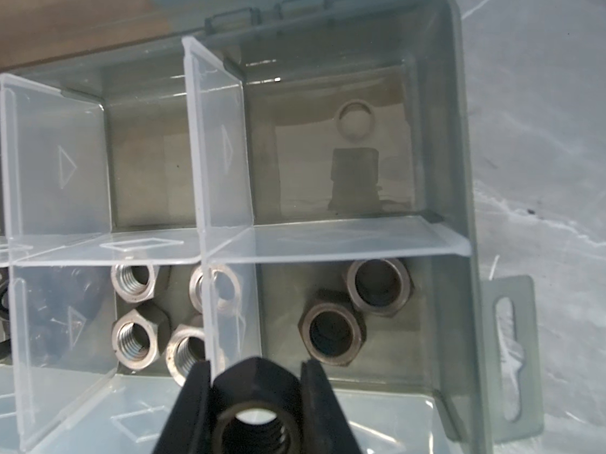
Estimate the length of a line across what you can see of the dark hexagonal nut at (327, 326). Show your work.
Real span ~ 2.4 cm
Edges: (303, 313), (362, 344)
Span in pixels = sqrt((362 - 303)**2 + (344 - 313)**2) = 67 px
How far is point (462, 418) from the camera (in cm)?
11.2
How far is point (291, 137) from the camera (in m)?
0.157
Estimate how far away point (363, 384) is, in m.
0.150
